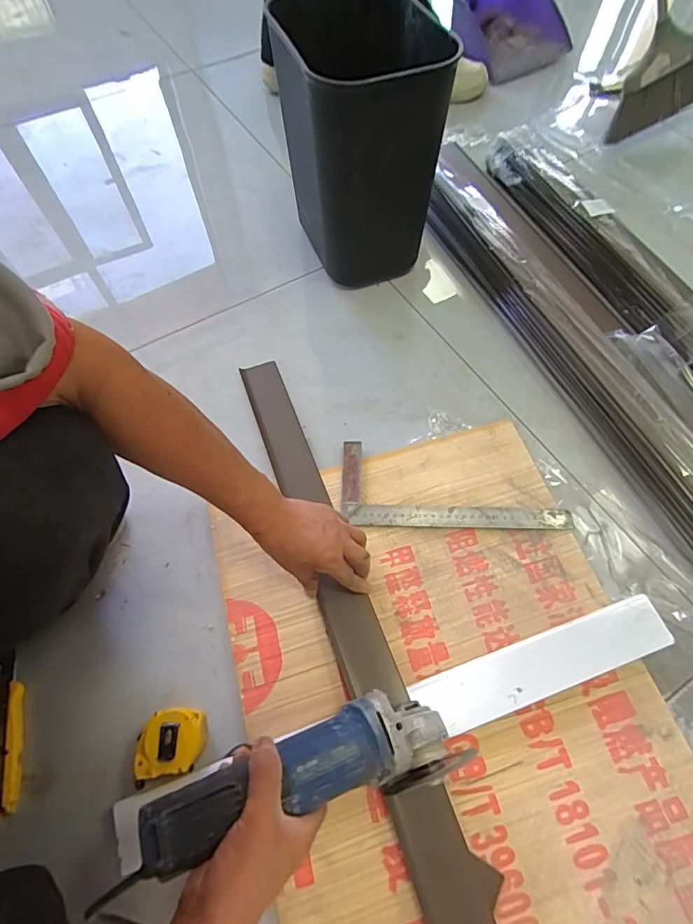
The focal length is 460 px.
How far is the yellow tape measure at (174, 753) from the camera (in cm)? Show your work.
Edge pixels: (170, 707), (170, 778)
Physical span ≈ 7.5 cm
Span in the image = 778 - 707 = 71 px
Depth = focal length * physical span / span in the image = 460 * 7.5 / 71 = 48.6 cm
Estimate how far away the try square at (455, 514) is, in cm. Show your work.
Edge pixels: (340, 507), (571, 514)
Physical span ≈ 31.3 cm
Span in the image = sqrt((571 - 340)^2 + (514 - 507)^2) = 231 px
Depth = focal length * physical span / span in the image = 460 * 31.3 / 231 = 62.3 cm
